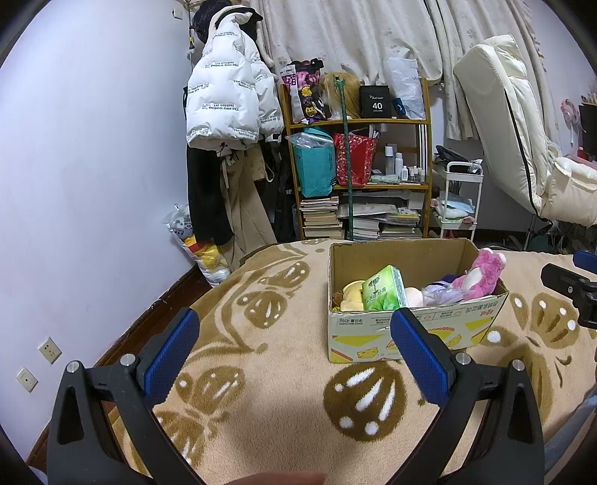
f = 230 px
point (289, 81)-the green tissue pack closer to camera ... the green tissue pack
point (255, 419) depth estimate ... 0.222m
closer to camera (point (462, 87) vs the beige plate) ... not in this picture
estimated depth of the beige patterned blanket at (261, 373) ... 0.286m
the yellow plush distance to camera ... 0.314m
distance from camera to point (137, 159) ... 0.838m
